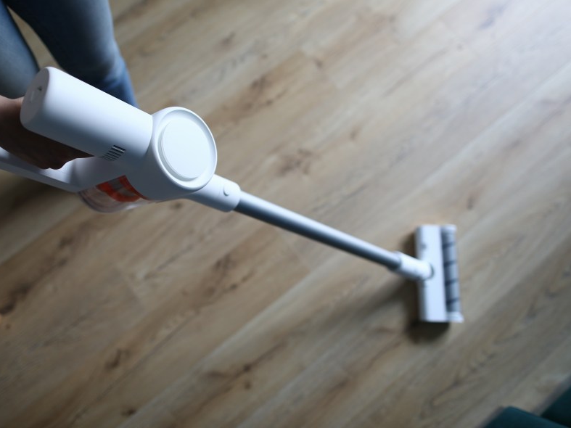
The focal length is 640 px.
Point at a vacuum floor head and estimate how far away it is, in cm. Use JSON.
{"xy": [441, 276], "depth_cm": 153.8}
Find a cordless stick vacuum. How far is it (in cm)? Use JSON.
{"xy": [191, 176], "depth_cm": 88.7}
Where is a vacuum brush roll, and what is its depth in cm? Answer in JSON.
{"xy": [450, 273], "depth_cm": 153.1}
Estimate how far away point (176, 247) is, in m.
1.578
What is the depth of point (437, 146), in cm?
164.8
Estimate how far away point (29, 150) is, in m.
0.870
